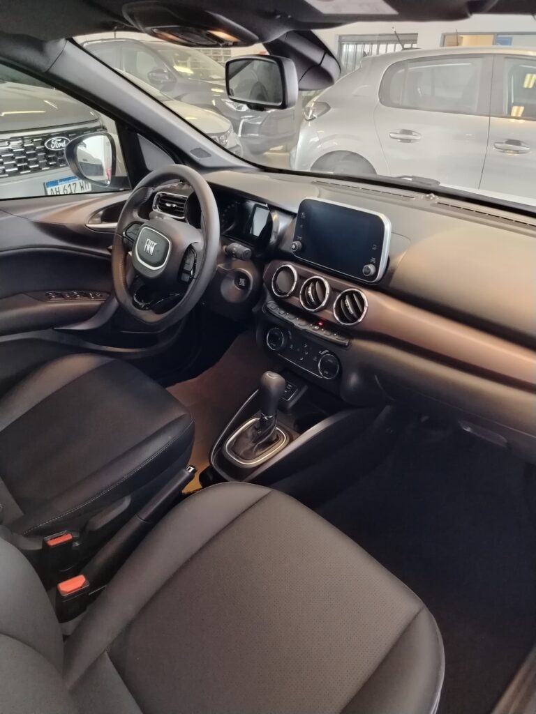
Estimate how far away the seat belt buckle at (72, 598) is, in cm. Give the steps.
Edge pixels: (71, 576), (71, 620)
Actual span ~ 6.5 cm
Span in pixels = 620 - 576 = 44 px
Focal length ~ 500 px
Distance from the camera = focal length * actual span / span in pixels = 500 * 6.5 / 44 = 73.9 cm
